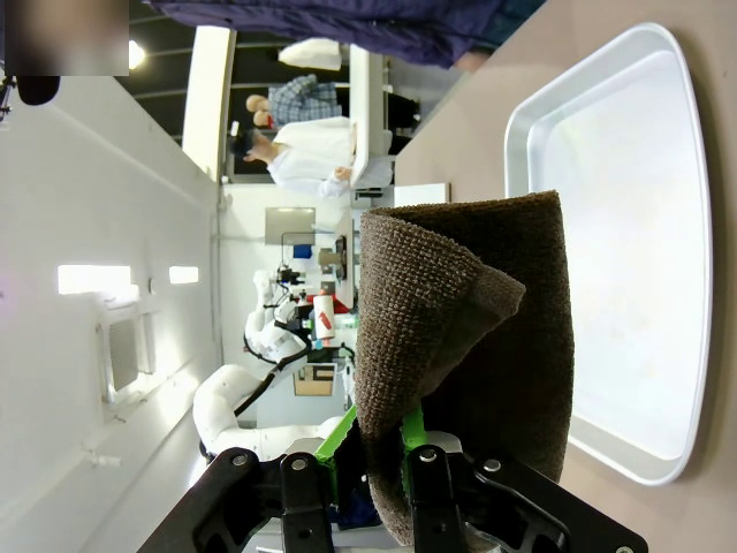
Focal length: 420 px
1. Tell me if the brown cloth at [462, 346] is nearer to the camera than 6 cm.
No
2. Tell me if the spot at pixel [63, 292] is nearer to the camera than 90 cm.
No
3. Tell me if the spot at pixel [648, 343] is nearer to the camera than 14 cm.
No
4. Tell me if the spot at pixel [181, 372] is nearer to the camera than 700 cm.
Yes
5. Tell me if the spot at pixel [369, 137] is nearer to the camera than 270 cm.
Yes
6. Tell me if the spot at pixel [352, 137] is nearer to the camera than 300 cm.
Yes
